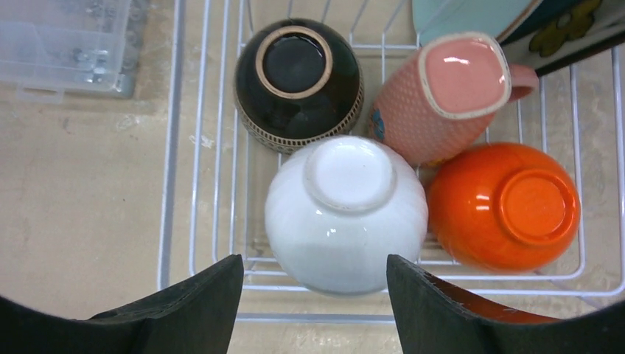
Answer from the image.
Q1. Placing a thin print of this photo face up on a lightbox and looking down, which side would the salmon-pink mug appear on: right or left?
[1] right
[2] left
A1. 1

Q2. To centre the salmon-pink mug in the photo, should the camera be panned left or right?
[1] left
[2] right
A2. 2

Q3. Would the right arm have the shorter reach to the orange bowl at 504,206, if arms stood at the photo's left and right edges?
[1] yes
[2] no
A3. 1

